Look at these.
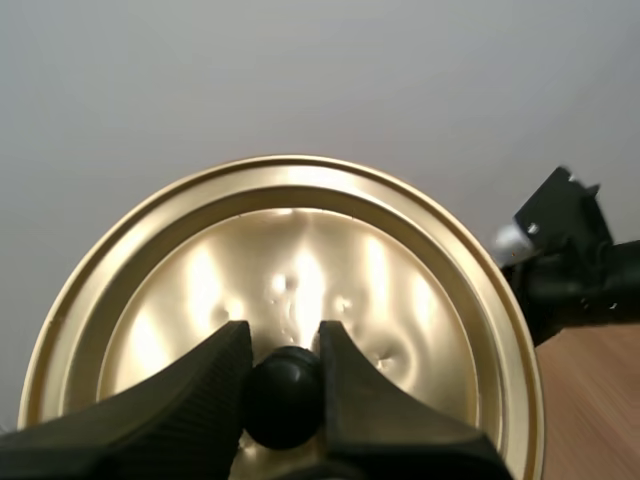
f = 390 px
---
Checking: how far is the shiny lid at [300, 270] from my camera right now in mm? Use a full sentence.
Along the camera's viewing axis, the shiny lid at [300, 270] is 146 mm out.
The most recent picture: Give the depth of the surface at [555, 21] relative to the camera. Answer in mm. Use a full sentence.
Relative to the camera, the surface at [555, 21] sits at a depth of 388 mm.
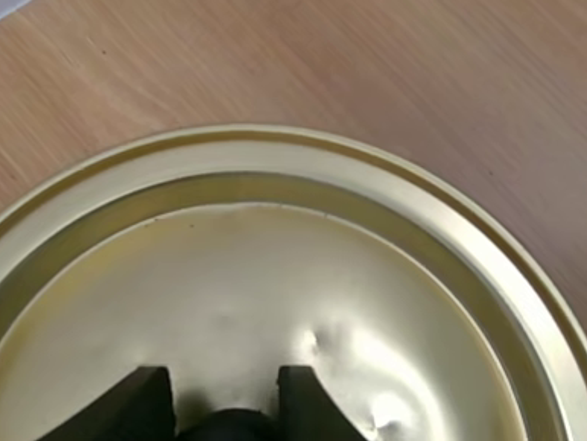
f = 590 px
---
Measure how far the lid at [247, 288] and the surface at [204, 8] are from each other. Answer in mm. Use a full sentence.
The surface at [204, 8] lies at a distance from the lid at [247, 288] of about 156 mm.
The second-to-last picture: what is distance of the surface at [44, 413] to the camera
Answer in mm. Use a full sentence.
The z-distance from the camera to the surface at [44, 413] is 127 mm.
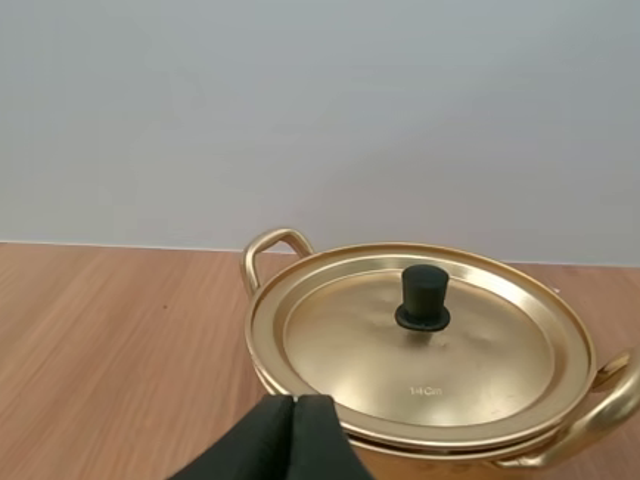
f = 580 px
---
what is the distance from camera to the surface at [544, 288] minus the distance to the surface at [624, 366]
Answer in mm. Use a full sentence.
The surface at [544, 288] sits deeper in the scene than the surface at [624, 366], by 74 mm.
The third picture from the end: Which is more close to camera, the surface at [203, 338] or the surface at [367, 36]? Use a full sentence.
Between the surface at [203, 338] and the surface at [367, 36], the one that comes first in depth is the surface at [203, 338].
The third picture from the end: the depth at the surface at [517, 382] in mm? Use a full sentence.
The camera sees the surface at [517, 382] at a depth of 129 mm.
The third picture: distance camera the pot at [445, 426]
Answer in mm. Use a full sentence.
The z-distance from the camera to the pot at [445, 426] is 217 mm.
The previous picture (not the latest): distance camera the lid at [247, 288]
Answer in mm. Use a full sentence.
The distance from the camera to the lid at [247, 288] is 145 mm.
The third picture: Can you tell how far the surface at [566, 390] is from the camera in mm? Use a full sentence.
The camera is separated from the surface at [566, 390] by 235 mm.
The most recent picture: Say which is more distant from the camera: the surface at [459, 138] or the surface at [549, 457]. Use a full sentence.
Between the surface at [549, 457] and the surface at [459, 138], the one that lies farther from the camera is the surface at [459, 138].
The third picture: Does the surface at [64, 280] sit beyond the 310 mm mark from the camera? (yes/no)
yes
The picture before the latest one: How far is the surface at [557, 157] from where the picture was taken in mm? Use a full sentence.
The surface at [557, 157] lies at roughly 228 mm from the camera.
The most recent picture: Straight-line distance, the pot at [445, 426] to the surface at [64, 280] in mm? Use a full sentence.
Measured point to point, the pot at [445, 426] and the surface at [64, 280] are 353 mm apart.
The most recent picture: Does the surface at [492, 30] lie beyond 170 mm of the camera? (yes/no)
yes
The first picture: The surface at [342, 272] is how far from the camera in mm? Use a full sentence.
The depth at the surface at [342, 272] is 147 mm.
